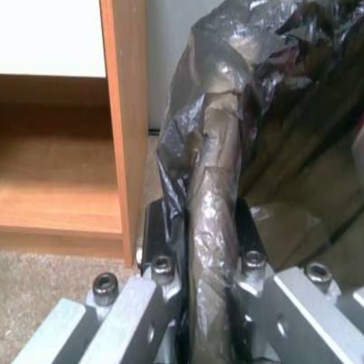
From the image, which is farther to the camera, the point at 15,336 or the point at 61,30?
the point at 15,336

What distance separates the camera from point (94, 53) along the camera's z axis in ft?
0.938

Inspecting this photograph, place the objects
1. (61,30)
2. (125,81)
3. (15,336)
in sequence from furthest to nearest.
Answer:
(15,336)
(125,81)
(61,30)

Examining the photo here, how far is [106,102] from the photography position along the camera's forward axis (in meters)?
0.685

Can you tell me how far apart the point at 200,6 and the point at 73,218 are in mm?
378

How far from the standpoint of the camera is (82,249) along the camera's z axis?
0.509 meters

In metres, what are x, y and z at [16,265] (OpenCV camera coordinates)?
(-0.282, 0.108, 0.499)

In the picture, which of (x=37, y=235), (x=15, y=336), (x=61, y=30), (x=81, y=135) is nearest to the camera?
(x=61, y=30)

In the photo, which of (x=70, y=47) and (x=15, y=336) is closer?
(x=70, y=47)

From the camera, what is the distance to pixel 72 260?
1.678ft

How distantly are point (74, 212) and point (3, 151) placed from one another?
0.206 meters

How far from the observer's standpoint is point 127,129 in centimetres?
37.7

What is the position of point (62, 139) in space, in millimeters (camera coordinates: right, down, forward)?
(-247, -67, 612)

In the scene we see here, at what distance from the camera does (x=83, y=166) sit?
56.3cm

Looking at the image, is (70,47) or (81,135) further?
(81,135)

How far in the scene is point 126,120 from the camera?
0.367 meters

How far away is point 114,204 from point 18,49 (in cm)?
26.3

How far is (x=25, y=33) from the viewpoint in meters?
0.273

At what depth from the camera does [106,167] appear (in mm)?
567

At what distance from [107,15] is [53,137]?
39.8cm

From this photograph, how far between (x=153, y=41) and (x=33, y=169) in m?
0.306

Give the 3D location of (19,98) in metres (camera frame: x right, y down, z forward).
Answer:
(-0.376, -0.145, 0.680)

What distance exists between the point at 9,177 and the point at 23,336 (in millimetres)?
219
